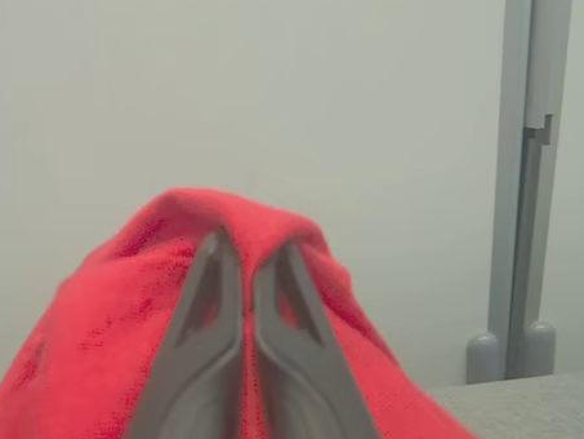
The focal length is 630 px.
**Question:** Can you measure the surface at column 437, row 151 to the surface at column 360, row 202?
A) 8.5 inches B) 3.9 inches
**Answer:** B)

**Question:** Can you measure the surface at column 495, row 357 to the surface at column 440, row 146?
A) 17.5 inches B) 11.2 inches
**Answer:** B)

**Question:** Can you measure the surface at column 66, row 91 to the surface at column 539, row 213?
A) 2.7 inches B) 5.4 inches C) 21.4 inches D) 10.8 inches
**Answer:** C)

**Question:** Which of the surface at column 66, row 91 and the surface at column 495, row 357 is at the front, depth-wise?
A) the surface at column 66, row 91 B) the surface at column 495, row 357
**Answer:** A)

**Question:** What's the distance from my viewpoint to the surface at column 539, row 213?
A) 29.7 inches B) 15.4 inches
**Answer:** A)

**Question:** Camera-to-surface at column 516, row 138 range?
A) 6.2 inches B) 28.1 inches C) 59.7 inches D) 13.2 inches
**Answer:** B)

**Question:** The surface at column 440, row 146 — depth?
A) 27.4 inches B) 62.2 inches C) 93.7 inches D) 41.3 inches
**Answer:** A)

